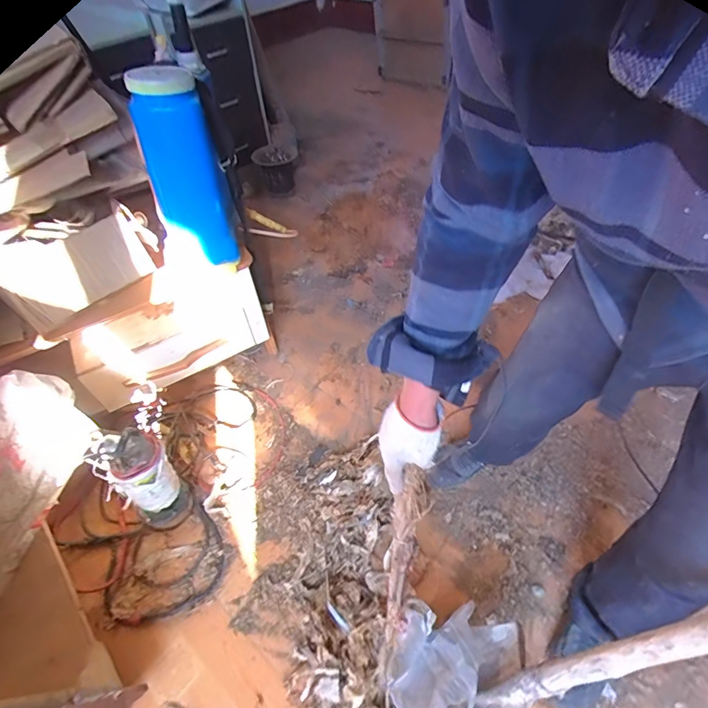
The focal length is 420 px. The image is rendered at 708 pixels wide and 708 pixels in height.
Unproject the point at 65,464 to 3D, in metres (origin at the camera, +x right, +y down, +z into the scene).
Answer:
(-0.614, 0.236, 0.897)

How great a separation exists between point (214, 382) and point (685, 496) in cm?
123.6

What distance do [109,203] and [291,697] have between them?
1189 mm

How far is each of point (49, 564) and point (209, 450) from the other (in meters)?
0.446

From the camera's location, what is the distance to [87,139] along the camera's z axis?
0.896 m

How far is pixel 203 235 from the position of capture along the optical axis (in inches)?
43.00

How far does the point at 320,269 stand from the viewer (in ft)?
5.871

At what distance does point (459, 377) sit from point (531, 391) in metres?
0.193

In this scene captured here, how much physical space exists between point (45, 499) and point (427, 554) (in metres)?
0.859

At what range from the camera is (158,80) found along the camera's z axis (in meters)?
0.848

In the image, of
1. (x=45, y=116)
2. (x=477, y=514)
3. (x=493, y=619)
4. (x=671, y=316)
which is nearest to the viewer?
(x=671, y=316)

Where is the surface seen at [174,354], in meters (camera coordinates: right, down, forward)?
(-0.533, 0.001, 1.247)

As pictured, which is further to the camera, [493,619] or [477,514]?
[477,514]

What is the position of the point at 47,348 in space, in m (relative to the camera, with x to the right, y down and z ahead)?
(-0.742, -0.014, 1.020)

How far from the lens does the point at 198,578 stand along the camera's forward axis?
1.015 metres

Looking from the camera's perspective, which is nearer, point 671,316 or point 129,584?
point 671,316

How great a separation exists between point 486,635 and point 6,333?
1.238m

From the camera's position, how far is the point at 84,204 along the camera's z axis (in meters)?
0.996

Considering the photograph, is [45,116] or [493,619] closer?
[45,116]

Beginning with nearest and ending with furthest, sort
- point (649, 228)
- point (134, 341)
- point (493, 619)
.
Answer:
point (649, 228)
point (493, 619)
point (134, 341)

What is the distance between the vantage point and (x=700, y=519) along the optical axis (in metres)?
0.529

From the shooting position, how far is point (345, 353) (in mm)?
1474

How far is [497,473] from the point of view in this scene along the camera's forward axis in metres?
1.145
